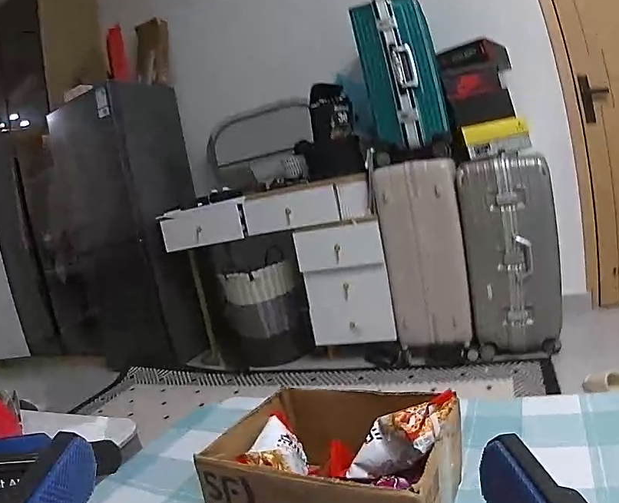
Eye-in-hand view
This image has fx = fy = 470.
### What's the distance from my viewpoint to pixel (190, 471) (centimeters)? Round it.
approximately 50 centimeters

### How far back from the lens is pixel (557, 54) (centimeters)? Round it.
approximately 184 centimeters

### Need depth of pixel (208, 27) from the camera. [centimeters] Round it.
approximately 226 centimeters

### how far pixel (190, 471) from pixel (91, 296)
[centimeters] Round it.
approximately 202 centimeters

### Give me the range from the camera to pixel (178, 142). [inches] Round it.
approximately 91 inches

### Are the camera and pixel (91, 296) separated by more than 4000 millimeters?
no

